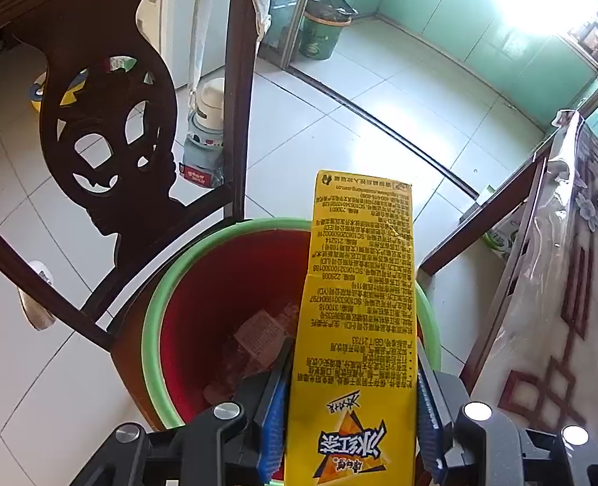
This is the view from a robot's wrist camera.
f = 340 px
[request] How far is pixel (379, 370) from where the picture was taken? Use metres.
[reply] Estimated at 0.089 m.
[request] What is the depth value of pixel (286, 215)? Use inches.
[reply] Pixel (286, 215) sits about 44.8 in away.
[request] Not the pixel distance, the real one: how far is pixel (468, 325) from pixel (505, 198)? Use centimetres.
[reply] My estimate is 51.3 cm.
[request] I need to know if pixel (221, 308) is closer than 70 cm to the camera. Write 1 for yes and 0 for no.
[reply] 1
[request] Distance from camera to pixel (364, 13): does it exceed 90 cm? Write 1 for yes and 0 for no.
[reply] 1
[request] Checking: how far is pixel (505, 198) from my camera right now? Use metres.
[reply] Roughly 0.756 m.
